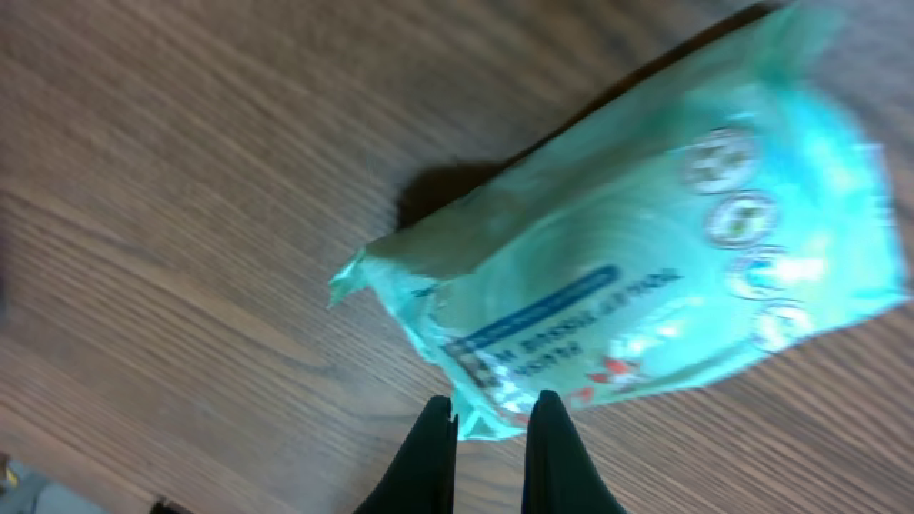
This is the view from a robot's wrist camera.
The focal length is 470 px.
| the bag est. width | 7.0 cm. |
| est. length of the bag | 11.1 cm. |
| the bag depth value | 9.8 cm. |
